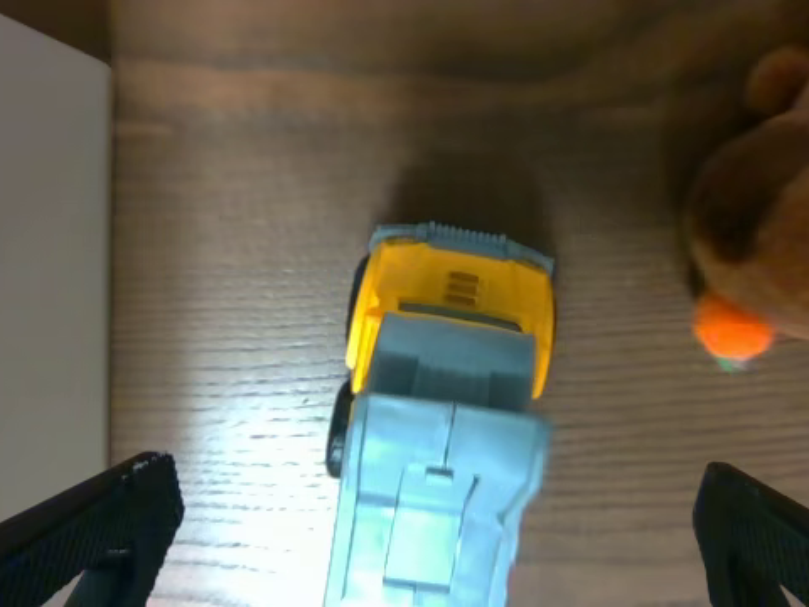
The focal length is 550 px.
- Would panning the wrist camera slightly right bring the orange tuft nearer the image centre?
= yes
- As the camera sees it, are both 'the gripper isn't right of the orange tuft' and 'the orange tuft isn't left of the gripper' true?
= yes
